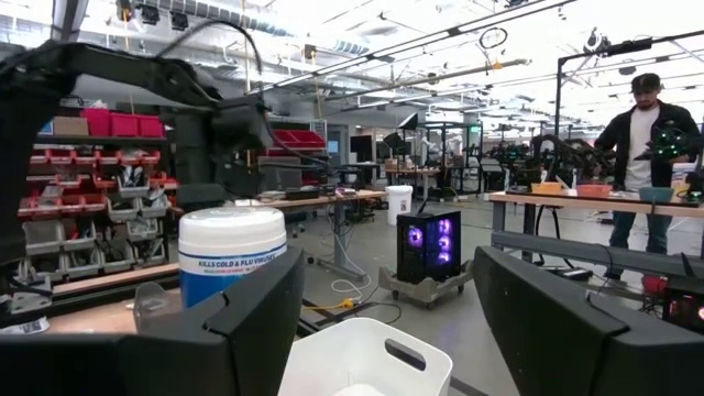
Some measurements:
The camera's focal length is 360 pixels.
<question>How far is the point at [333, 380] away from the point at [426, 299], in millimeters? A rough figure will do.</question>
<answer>1858</answer>
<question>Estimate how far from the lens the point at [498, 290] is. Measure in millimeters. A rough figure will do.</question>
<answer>90</answer>
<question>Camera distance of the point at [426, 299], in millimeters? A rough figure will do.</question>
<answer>2135</answer>
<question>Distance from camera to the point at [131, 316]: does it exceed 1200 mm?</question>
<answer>No</answer>
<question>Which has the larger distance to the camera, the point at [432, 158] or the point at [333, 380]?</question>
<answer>point at [432, 158]</answer>
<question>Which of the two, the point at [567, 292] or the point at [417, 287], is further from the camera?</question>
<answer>point at [417, 287]</answer>
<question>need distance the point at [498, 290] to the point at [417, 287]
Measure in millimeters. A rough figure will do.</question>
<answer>2183</answer>
